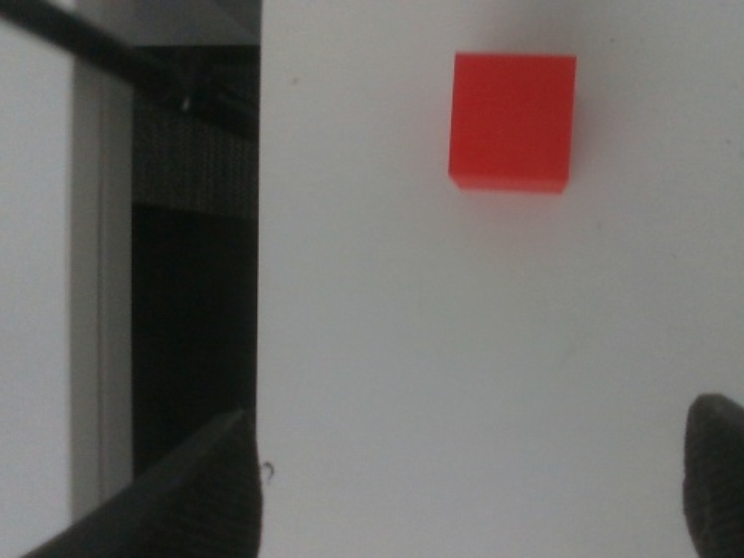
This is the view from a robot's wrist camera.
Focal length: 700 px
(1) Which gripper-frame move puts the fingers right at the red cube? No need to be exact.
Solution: Right: 2 centimeters; up: 4 centimeters; forward: 18 centimeters
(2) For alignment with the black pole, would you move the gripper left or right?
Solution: Left
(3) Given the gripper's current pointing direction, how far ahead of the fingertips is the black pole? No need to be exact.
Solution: 30 centimeters
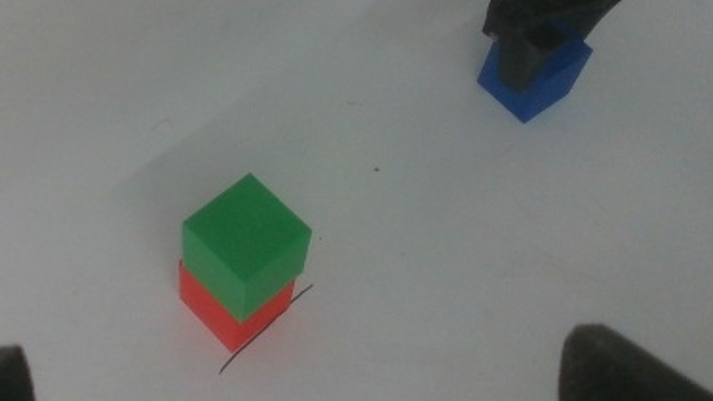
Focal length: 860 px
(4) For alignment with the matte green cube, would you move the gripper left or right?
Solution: Left
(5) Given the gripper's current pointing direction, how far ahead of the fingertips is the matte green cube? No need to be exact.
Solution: 31 centimeters
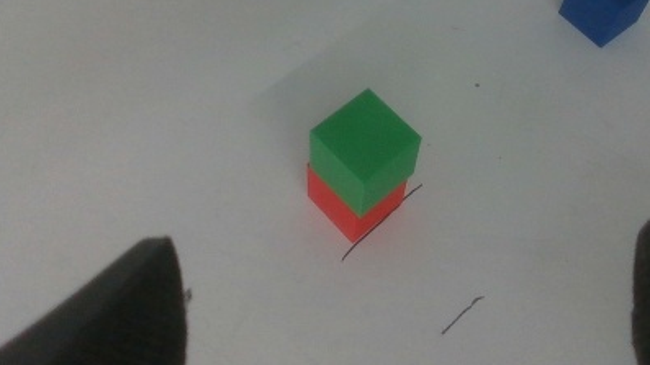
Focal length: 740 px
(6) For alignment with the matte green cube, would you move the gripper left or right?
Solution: Left
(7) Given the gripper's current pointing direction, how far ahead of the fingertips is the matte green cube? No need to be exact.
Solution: 31 centimeters
